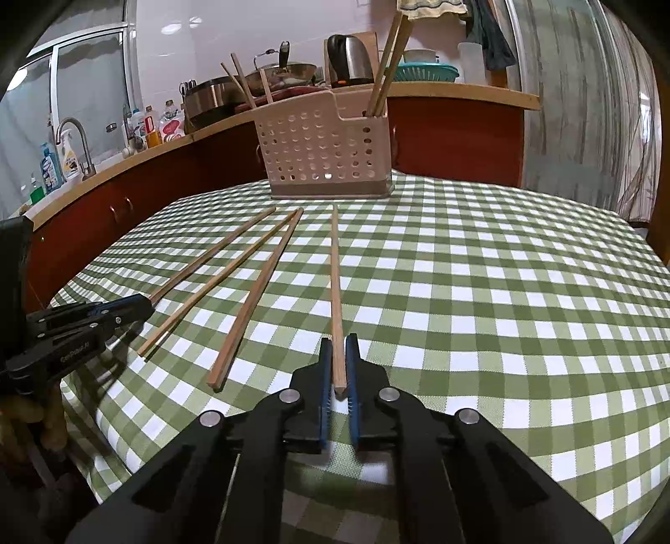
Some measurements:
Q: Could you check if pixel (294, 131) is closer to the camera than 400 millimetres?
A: Yes
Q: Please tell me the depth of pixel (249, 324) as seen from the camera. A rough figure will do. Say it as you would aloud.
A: One hundred fifty-nine millimetres
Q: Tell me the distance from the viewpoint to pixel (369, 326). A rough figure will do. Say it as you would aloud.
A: One hundred forty-seven millimetres
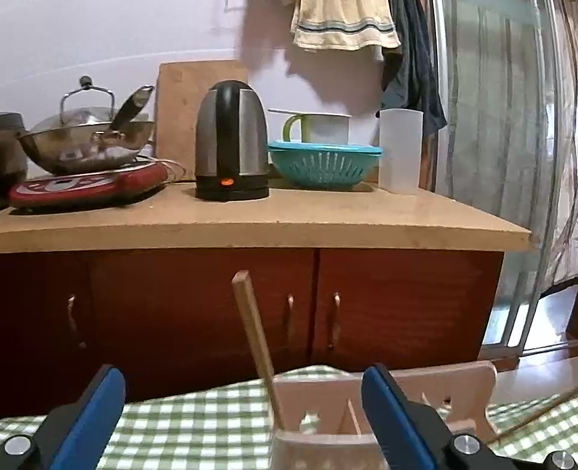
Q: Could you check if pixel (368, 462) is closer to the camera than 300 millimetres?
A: Yes
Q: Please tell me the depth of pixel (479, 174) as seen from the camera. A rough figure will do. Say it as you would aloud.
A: One thousand four hundred forty-four millimetres
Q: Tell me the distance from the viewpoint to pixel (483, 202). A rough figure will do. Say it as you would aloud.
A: One thousand four hundred seventy-four millimetres
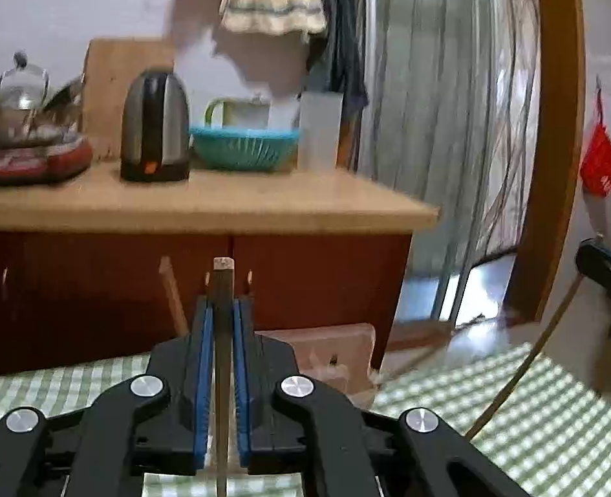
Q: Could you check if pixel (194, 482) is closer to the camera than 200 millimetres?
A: No
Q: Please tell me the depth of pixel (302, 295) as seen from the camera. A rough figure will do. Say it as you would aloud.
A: Seven hundred fifty millimetres
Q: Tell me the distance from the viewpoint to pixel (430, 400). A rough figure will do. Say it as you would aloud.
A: Five hundred fifteen millimetres
